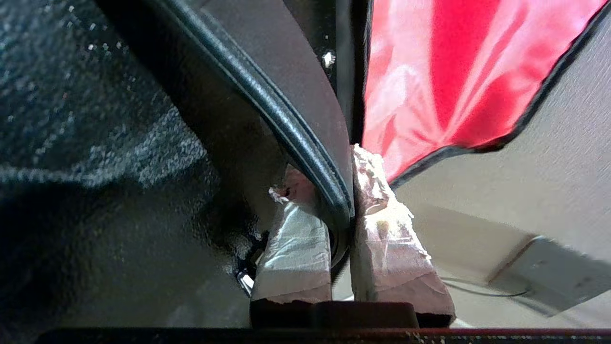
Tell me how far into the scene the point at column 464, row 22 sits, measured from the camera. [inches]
7.7 in
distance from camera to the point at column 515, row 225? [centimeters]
36.5 cm
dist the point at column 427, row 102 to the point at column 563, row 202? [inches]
8.1 in
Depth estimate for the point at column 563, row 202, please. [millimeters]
308 mm
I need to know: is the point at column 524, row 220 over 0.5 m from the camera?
no
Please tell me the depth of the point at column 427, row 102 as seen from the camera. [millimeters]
231 mm
